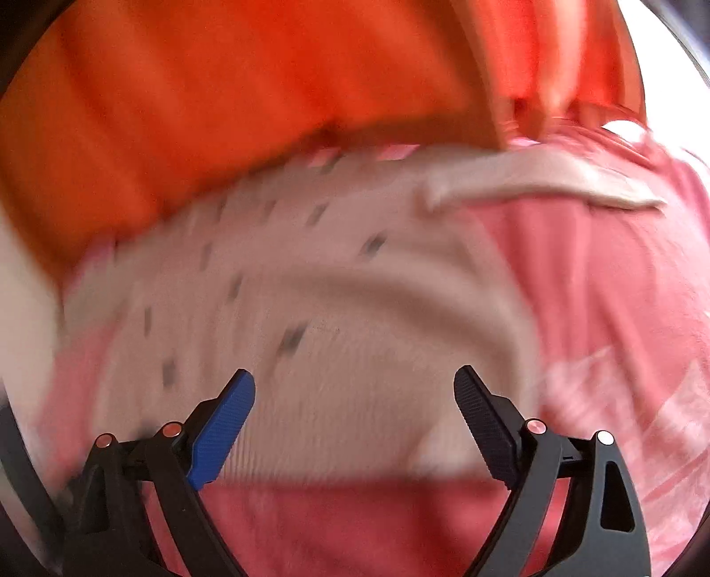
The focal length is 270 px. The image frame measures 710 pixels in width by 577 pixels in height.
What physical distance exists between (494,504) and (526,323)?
12.1 cm

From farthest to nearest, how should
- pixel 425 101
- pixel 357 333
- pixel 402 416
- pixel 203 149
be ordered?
pixel 203 149
pixel 425 101
pixel 357 333
pixel 402 416

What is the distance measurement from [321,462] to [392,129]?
1.429 ft

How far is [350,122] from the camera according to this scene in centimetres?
37.8

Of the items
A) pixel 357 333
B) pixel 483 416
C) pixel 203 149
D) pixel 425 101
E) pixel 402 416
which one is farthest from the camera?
pixel 203 149

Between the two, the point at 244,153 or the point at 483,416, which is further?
the point at 244,153

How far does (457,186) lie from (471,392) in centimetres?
26.6

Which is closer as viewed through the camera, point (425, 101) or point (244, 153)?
point (425, 101)

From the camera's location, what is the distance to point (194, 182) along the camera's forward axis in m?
0.442

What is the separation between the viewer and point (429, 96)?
0.987ft

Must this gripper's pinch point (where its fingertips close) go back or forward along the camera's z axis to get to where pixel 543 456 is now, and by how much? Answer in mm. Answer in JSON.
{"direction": "back", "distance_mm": 75}

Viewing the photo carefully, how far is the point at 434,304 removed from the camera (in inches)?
7.26

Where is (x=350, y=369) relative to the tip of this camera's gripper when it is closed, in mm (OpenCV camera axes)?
(-4, 8, 42)

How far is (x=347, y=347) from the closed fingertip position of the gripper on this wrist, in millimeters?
52

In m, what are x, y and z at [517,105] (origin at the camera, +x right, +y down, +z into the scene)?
(0.319, -0.377, 0.364)

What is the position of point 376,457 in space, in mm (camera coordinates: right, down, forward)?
(12, 88, 133)

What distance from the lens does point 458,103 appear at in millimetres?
284

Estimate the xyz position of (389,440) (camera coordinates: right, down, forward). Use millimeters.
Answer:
(20, 78, 138)

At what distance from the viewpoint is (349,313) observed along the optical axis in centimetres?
19.6

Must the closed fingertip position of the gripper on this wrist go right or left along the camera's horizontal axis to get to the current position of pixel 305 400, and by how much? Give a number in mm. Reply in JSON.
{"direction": "left", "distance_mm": 33}

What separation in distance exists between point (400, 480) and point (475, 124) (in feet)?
1.327

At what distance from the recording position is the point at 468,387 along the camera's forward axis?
98 millimetres

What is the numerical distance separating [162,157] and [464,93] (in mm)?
515

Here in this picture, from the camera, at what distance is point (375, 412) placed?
149mm

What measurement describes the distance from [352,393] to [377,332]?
0.045m

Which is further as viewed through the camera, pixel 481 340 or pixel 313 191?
pixel 313 191

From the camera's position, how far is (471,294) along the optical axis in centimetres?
18.8
